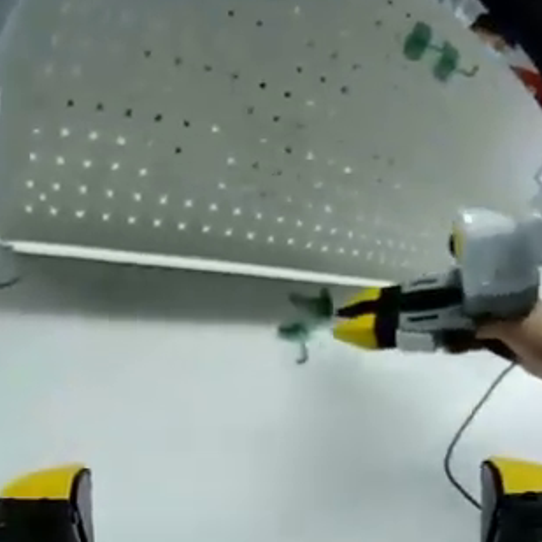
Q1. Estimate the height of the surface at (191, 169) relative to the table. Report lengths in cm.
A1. Its height is 11.1 centimetres.

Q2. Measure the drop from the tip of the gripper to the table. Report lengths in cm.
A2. The tips are 13.0 centimetres up.

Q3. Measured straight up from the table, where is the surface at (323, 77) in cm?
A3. It's 23.2 centimetres up.

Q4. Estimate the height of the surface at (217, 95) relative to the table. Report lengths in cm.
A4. Its height is 18.5 centimetres.

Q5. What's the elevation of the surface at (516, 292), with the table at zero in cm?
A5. Its height is 17.5 centimetres.

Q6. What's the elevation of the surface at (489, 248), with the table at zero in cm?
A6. It's 19.0 centimetres up.

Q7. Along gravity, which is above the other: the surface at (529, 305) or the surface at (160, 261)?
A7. It's the surface at (529, 305).

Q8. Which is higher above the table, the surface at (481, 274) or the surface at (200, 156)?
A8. The surface at (481, 274) is higher.

